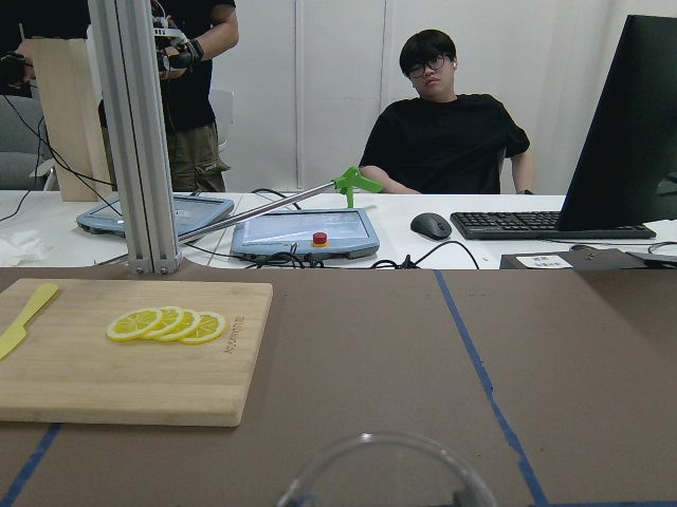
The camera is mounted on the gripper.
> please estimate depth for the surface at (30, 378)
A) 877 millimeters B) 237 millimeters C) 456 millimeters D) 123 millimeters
C) 456 millimeters
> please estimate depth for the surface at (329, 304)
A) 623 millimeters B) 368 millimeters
A) 623 millimeters
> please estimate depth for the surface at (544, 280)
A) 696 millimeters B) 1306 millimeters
A) 696 millimeters
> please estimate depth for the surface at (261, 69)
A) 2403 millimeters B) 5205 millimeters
A) 2403 millimeters
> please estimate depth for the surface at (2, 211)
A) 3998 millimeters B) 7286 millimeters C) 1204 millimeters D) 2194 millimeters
C) 1204 millimeters
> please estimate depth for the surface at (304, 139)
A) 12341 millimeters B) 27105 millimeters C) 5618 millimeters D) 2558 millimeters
D) 2558 millimeters
